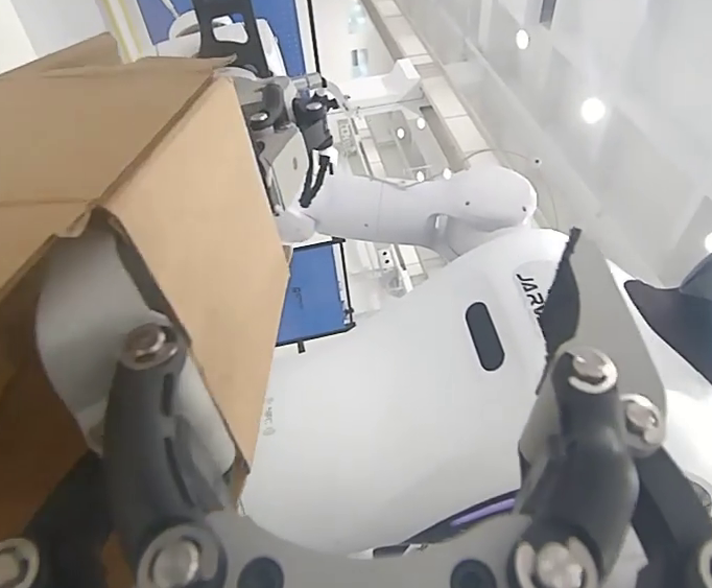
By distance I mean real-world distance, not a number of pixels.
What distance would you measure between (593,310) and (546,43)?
20.666ft

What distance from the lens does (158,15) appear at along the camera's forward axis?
2842 millimetres

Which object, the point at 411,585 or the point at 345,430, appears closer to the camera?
the point at 411,585

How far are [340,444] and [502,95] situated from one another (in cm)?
653.6

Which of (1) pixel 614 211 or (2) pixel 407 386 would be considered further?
(1) pixel 614 211

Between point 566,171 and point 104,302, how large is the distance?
6200 mm

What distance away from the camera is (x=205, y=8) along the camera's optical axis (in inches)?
10.38

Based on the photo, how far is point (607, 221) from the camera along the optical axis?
5.278 meters

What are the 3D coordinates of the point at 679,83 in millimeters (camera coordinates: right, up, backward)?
(2957, 1904, -4199)

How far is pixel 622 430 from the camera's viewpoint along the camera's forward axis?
79 mm

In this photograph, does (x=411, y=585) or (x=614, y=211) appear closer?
(x=411, y=585)

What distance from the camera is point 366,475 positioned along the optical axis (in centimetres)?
43.1

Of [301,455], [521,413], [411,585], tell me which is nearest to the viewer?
[411,585]

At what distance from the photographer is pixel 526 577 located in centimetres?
5.9

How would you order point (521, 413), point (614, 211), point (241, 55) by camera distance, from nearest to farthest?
1. point (241, 55)
2. point (521, 413)
3. point (614, 211)

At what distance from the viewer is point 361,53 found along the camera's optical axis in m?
6.725

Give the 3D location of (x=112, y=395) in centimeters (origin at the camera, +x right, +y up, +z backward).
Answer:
(-4.0, -1.7, -8.5)

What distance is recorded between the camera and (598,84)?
4883 millimetres

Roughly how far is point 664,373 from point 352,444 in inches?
10.77

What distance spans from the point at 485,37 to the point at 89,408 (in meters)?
7.079

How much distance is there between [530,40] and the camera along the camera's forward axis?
5.468m

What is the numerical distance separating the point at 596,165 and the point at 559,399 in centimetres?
598.8

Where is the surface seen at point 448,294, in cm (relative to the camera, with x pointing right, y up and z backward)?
(9.2, 0.0, -49.8)
